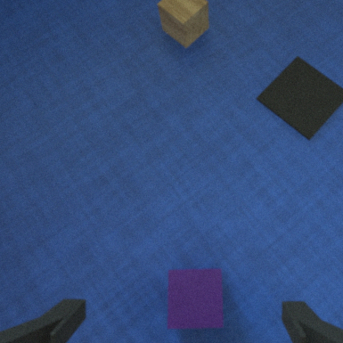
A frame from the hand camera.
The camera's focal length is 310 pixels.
Could you check if the tile seen at (x=303, y=97) is closer to the camera than 10 centimetres? Answer yes or no.
no
What is the true 3D distance from the cube seen at (x=184, y=15) to the tile seen at (x=303, y=97)? Reply in plain English.
Around 10.9 centimetres.
Which has the lower depth value, the block seen at (x=195, y=298) or the spot at (x=96, y=61)? Reply in plain English.
The block seen at (x=195, y=298) is in front.
Which object has the greater depth, the spot at (x=278, y=318) or the spot at (x=210, y=9)? Reply in plain English.
The spot at (x=210, y=9) is deeper.
How far into the scene is the cube seen at (x=184, y=15), counting from the camera? Reply in plain English.
Its depth is about 23.3 centimetres.
